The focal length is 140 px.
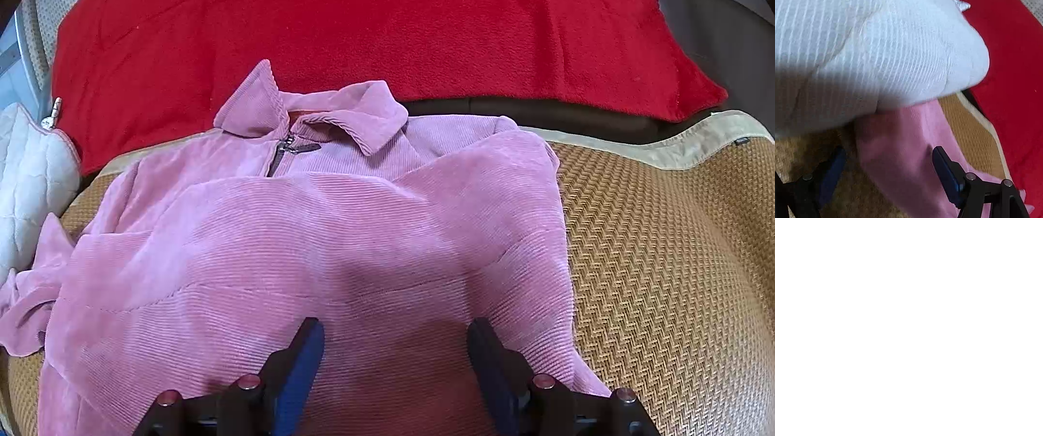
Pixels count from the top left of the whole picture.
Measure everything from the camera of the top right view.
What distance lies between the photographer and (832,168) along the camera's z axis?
7.8 centimetres

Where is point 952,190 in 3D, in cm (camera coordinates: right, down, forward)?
(3.0, 5.3, 7.9)

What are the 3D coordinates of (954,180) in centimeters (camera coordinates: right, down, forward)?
(3.1, 4.5, 7.9)

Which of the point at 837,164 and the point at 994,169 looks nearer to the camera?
the point at 837,164

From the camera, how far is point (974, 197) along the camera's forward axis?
0.202 ft

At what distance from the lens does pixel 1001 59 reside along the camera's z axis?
1.320ft

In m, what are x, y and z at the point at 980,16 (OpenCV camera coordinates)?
(0.307, -0.368, 0.426)

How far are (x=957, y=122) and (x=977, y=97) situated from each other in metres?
0.208

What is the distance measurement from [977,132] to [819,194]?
1.005 ft

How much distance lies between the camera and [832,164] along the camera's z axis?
0.257ft

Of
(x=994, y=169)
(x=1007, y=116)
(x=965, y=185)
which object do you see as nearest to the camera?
(x=965, y=185)

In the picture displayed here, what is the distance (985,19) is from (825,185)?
0.650m

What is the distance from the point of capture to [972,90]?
0.414 metres

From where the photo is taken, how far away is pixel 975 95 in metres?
0.411

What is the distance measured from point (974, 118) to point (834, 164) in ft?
1.047

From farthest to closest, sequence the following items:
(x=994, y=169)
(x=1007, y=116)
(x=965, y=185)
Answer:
(x=1007, y=116) > (x=994, y=169) > (x=965, y=185)

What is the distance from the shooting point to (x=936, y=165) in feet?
0.353

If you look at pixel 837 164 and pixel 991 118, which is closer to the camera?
pixel 837 164

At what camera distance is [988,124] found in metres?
0.361

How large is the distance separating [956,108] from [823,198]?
274mm

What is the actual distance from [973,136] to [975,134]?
1.2cm

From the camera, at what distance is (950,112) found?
258mm
